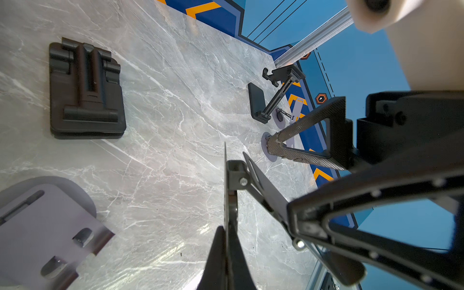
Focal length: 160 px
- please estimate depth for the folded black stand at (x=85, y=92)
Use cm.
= 18.3
